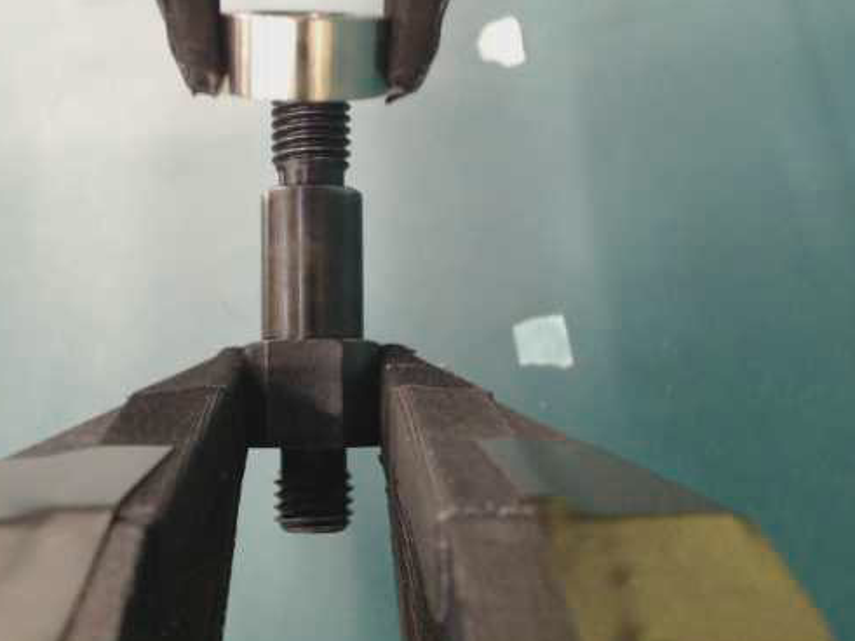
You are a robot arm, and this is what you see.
The longest side of the washer at pixel (305,54) is approximately 2 cm.
The range from the camera to the washer at pixel (305,54) is 13 cm.
The scene depth at the shaft at pixel (312,269) is 13 cm.
